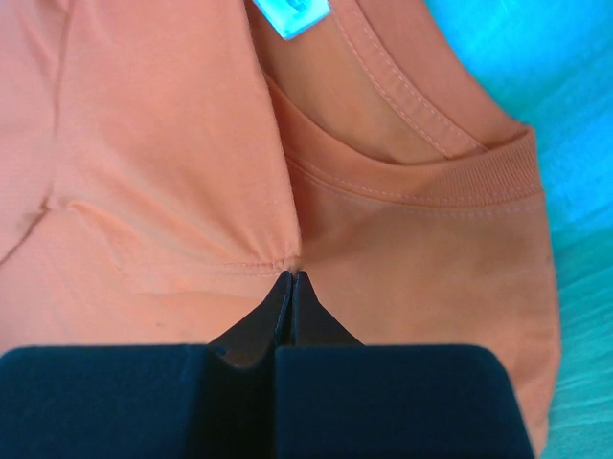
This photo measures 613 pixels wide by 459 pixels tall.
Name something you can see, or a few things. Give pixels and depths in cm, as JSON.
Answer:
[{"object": "collar", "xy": [431, 182], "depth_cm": 15.2}, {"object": "white neck label", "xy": [292, 14], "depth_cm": 15.0}]

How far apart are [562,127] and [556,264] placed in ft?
0.171

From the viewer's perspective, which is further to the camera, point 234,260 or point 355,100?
point 234,260

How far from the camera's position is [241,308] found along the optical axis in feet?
0.723

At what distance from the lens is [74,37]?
0.205 meters

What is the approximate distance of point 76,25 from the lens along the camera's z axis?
202 mm

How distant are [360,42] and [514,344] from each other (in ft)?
0.459

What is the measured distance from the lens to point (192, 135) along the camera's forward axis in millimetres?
192

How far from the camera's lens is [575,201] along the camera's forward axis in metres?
0.135

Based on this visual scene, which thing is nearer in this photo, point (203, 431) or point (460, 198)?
point (203, 431)

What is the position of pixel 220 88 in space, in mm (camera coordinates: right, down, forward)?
(-41, -67, 174)

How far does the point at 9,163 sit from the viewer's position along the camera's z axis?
0.264 metres

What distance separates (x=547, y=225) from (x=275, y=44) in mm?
131

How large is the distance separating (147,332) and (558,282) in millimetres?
247

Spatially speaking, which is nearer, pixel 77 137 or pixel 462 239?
pixel 462 239

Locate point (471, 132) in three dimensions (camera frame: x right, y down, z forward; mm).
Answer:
(61, -37, 141)

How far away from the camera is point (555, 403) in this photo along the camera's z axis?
0.164 meters

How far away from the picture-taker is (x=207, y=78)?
17.6cm
